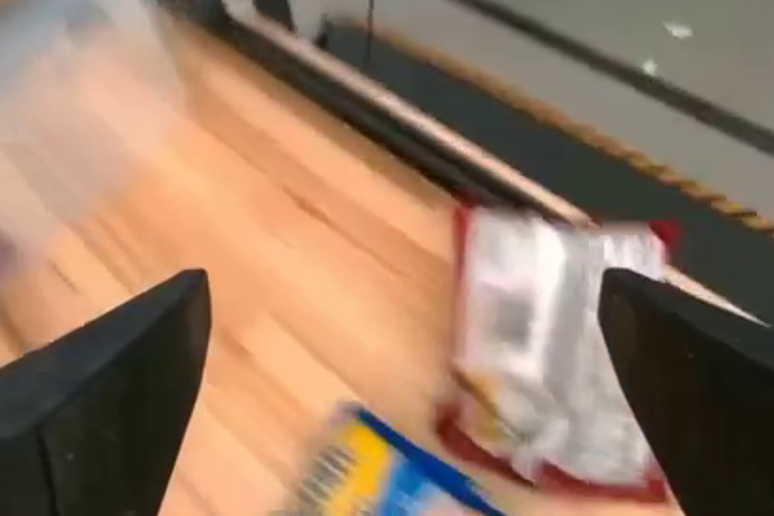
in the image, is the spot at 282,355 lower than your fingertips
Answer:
Yes.
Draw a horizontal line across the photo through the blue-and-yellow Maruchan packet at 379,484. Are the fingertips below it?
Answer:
No.
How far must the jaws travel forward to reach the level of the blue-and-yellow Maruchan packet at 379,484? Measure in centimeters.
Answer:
The blue-and-yellow Maruchan packet at 379,484: 11.2 cm.
